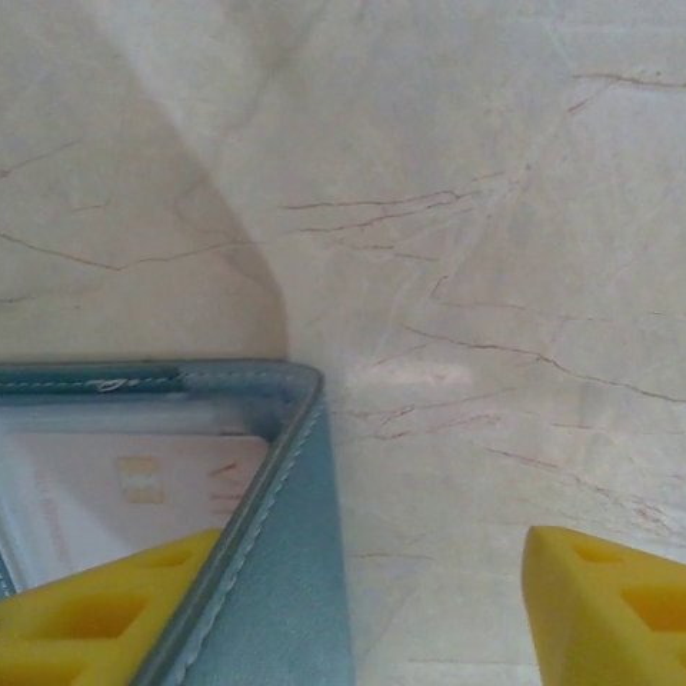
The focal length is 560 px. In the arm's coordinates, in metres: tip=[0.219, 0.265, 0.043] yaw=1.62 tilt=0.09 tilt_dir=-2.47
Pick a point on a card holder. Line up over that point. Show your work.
Card holder: pixel (260, 618)
Where the gripper would land: (388, 448)
Error right in the image ≈ -0.018 m
Error up in the image ≈ -0.003 m
Image right, in the arm's axes = (cos(yaw), sin(yaw)) = (cos(1.62), sin(1.62)) = (-0.049, 0.999)
Image up, in the arm's axes = (-sin(yaw), cos(yaw)) = (-0.999, -0.049)
Move = error right · image right + error up · image up = -0.018 · (-0.049, 0.999) + (-0.003) · (-0.999, -0.049) = (0.004, -0.018) m
Goal = tip + move = (0.219, 0.265) + (0.004, -0.018) = (0.223, 0.247) m
Length of the move = √(0.004² + (-0.018)²) = 0.018 m
Lined up already (within 0.02 m)? 0.018 < 0.02, so yes
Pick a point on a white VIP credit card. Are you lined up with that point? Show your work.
White VIP credit card: pixel (83, 500)
Where the gripper would land: (388, 448)
Error right in the image ≈ -0.072 m
Error up in the image ≈ -0.014 m
Image right, in the arm's axes = (cos(yaw), sin(yaw)) = (cos(1.62), sin(1.62)) = (-0.049, 0.999)
Image up, in the arm's axes = (-sin(yaw), cos(yaw)) = (-0.999, -0.049)
Move = error right · image right + error up · image up = -0.072 · (-0.049, 0.999) + (-0.014) · (-0.999, -0.049) = (0.018, -0.071) m
Goal = tip + move = (0.219, 0.265) + (0.018, -0.071) = (0.237, 0.194) m
Length of the move = √(0.018² + (-0.071)²) = 0.073 m
Lined up (within 0.02 m)? 0.073 ≥ 0.02, so no
